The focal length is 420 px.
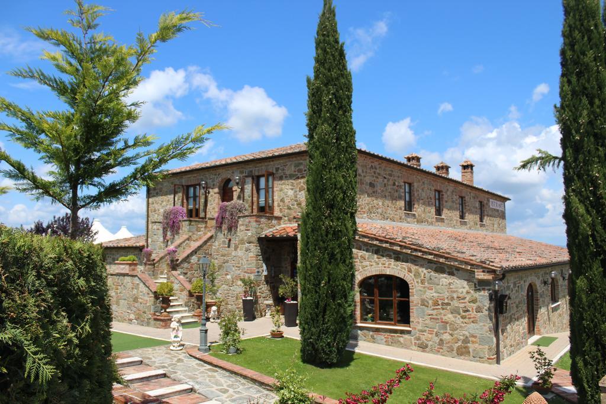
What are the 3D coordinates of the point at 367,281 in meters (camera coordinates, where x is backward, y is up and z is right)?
(-13.73, -2.64, 2.12)

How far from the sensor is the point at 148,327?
16.1 metres

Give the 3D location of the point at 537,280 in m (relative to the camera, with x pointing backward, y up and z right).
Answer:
(-15.67, -2.96, 8.81)

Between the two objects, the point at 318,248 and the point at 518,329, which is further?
the point at 518,329

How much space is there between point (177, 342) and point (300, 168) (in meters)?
8.45

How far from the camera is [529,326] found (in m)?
15.7

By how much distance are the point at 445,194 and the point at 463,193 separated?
8.36 ft

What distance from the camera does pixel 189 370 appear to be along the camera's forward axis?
10.5 metres

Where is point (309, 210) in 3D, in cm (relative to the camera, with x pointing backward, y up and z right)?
(-1155, -23, 19)

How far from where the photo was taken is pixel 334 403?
830 centimetres

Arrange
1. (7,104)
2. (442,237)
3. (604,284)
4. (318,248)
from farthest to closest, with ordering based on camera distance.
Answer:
(442,237) → (318,248) → (604,284) → (7,104)

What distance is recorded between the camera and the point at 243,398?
8758 millimetres

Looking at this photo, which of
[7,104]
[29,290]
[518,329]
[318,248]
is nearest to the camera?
[29,290]

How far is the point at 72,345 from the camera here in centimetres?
494

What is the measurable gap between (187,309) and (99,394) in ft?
40.2

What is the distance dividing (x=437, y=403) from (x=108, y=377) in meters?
4.62

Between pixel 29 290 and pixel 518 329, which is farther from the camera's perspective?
pixel 518 329

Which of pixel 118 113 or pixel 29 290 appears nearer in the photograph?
pixel 29 290

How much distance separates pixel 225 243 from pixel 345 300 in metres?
8.23

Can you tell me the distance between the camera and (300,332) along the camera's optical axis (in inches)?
448

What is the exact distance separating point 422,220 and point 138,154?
52.6ft

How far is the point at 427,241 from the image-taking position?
1433 cm

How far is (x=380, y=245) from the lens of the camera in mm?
13141
